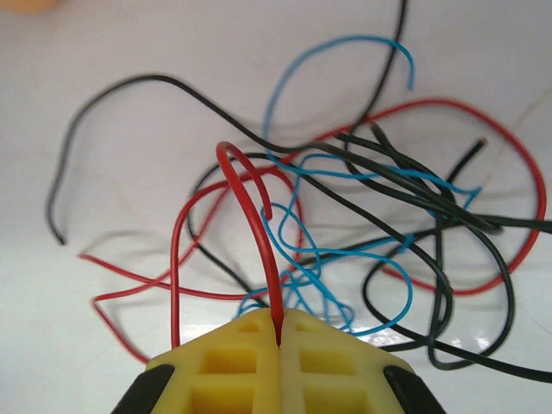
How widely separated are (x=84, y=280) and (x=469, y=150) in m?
0.25

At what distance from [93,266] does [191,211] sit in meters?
0.08

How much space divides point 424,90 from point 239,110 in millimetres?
97

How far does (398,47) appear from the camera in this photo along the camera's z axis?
165 mm

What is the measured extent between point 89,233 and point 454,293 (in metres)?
0.22

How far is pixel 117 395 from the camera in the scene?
0.772ft

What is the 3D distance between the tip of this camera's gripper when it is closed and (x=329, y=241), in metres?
0.10

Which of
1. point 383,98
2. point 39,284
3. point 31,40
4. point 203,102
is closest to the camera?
point 383,98

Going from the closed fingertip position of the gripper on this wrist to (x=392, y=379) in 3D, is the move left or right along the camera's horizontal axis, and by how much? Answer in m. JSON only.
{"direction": "right", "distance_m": 0.019}

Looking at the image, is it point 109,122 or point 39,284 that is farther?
point 39,284

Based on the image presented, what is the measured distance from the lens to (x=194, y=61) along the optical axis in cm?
19.2

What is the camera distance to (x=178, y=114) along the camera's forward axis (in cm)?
19.8

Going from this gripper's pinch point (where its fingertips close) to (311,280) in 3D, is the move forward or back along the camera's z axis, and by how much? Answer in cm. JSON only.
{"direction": "forward", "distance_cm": 9.7}

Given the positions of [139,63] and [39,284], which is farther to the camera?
[39,284]

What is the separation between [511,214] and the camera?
0.538 ft

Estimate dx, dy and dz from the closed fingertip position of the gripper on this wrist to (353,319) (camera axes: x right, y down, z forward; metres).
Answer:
(0.043, 0.029, 0.095)

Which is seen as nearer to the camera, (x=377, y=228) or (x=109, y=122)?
(x=377, y=228)

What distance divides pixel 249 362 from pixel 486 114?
0.16 metres

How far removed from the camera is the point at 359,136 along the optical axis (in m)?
0.18

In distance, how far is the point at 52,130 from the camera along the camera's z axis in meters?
0.22

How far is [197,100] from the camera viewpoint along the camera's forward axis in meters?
0.19

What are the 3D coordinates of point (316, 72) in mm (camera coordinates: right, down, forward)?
(22, -70, 177)

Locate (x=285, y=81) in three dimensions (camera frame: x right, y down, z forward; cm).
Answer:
(0.6, -6.7, 18.1)

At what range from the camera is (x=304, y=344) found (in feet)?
0.24

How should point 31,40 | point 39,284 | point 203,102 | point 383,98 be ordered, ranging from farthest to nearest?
point 39,284 → point 31,40 → point 203,102 → point 383,98

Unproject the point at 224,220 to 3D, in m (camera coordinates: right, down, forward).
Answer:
(-0.029, 0.008, 0.200)

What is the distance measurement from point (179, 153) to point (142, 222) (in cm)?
5.1
